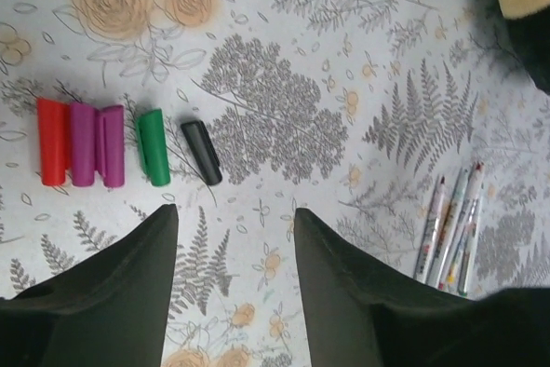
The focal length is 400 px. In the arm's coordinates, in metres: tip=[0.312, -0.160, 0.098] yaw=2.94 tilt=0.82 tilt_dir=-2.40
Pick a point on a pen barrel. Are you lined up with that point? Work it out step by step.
Pen barrel: at (81, 112)
Going straight down, the gripper lands at: (159, 167)
Gap right in the picture ≈ -0.038 m
Gap up in the picture ≈ 0.032 m
Picture right, in the arm's axes = (cos(yaw), sin(yaw)) = (cos(2.94), sin(2.94)) = (-0.980, 0.200)
Picture up, in the arm's axes = (-sin(yaw), cos(yaw)) = (-0.200, -0.980)
Move = gap right × picture right + gap up × picture up = -0.038 × (-0.980, 0.200) + 0.032 × (-0.200, -0.980) = (0.031, -0.039) m
Target = tip + move = (0.312, -0.160) + (0.031, -0.039) = (0.343, -0.199) m
Length of the move = √(0.031² + (-0.039)²) = 0.050 m
Lined up (within 0.02 m)? 0.050 ≥ 0.02, so no
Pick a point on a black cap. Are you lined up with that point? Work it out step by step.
Black cap: at (194, 129)
Going straight down, the gripper lands at: (159, 167)
Gap right in the picture ≈ 0.021 m
Gap up in the picture ≈ 0.020 m
Picture right, in the arm's axes = (cos(yaw), sin(yaw)) = (cos(2.94), sin(2.94)) = (-0.980, 0.200)
Picture up, in the arm's axes = (-sin(yaw), cos(yaw)) = (-0.200, -0.980)
Move = gap right × picture right + gap up × picture up = 0.021 × (-0.980, 0.200) + 0.020 × (-0.200, -0.980) = (-0.025, -0.015) m
Target = tip + move = (0.312, -0.160) + (-0.025, -0.015) = (0.287, -0.175) m
Length of the move = √((-0.025)² + (-0.015)²) = 0.029 m
Lined up (within 0.02 m)? 0.029 ≥ 0.02, so no
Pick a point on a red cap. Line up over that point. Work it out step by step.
Red cap: at (51, 110)
Going straight down, the gripper lands at: (159, 167)
Gap right in the picture ≈ -0.051 m
Gap up in the picture ≈ 0.034 m
Picture right, in the arm's axes = (cos(yaw), sin(yaw)) = (cos(2.94), sin(2.94)) = (-0.980, 0.200)
Picture up, in the arm's axes = (-sin(yaw), cos(yaw)) = (-0.200, -0.980)
Move = gap right × picture right + gap up × picture up = -0.051 × (-0.980, 0.200) + 0.034 × (-0.200, -0.980) = (0.043, -0.044) m
Target = tip + move = (0.312, -0.160) + (0.043, -0.044) = (0.355, -0.204) m
Length of the move = √(0.043² + (-0.044)²) = 0.062 m
Lined up before moving (within 0.02 m)? 0.062 ≥ 0.02, so no
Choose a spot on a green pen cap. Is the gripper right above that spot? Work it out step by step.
Green pen cap: at (153, 150)
Going straight down, the gripper lands at: (159, 167)
Gap right in the picture ≈ -0.003 m
Gap up in the picture ≈ 0.010 m
Picture right, in the arm's axes = (cos(yaw), sin(yaw)) = (cos(2.94), sin(2.94)) = (-0.980, 0.200)
Picture up, in the arm's axes = (-sin(yaw), cos(yaw)) = (-0.200, -0.980)
Move = gap right × picture right + gap up × picture up = -0.003 × (-0.980, 0.200) + 0.010 × (-0.200, -0.980) = (0.001, -0.010) m
Target = tip + move = (0.312, -0.160) + (0.001, -0.010) = (0.313, -0.170) m
Length of the move = √(0.001² + (-0.010)²) = 0.010 m
Lined up (within 0.02 m)? 0.010 < 0.02, so yes
